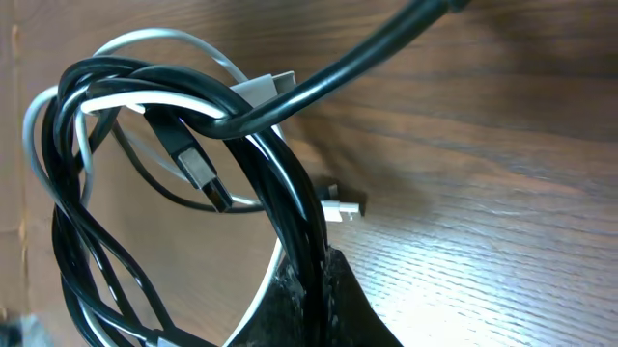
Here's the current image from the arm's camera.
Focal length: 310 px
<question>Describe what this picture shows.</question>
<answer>A tangled, looped bundle of black and white cables with connectors is seen up close in front of a brown wood-grain surface.</answer>
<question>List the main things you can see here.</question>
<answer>Black cables, white cables, cable connectors, wooden surface</answer>
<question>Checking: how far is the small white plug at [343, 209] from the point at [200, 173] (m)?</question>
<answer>About 0.116 metres</answer>
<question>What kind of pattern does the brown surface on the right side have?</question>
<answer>Wood grain</answer>
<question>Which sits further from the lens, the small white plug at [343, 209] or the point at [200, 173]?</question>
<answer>The small white plug</answer>
